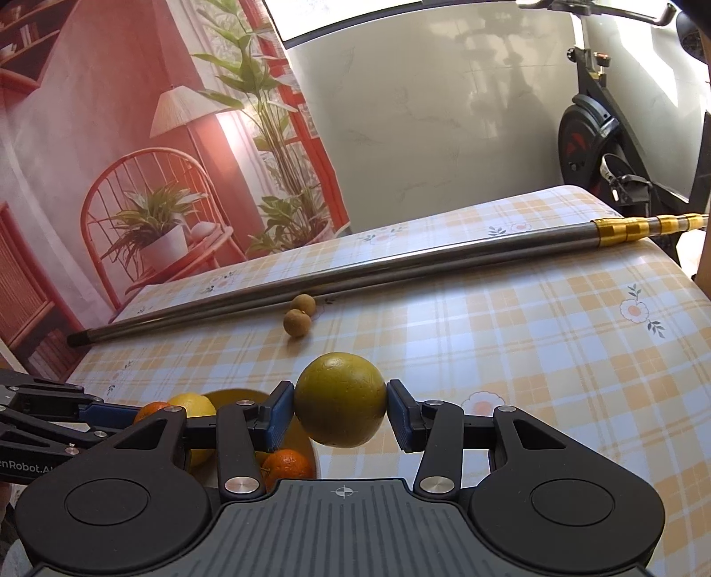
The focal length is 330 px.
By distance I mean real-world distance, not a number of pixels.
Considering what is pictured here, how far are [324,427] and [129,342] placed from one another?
1.622ft

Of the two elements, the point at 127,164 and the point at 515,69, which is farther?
the point at 515,69

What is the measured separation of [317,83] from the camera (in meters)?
1.092

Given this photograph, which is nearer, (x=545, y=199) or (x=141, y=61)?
(x=545, y=199)

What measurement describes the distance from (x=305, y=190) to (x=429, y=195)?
1.804 ft

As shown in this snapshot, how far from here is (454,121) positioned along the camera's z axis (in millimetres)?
1116

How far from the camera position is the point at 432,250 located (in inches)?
12.71

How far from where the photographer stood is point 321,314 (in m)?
0.354

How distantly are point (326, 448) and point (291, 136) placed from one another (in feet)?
3.552

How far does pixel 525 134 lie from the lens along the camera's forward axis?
107.6 cm

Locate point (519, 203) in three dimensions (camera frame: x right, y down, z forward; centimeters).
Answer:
(25.5, -15.3, 40.8)

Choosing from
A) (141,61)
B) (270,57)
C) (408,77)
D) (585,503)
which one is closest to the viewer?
(585,503)

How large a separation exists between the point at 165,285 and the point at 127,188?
0.316 m

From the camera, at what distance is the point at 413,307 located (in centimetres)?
30.9

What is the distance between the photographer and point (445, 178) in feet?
4.161

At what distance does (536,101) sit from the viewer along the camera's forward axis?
3.203ft

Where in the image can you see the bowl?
[231, 395]

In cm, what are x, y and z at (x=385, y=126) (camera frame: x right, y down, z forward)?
(17.5, -74.1, 117.4)
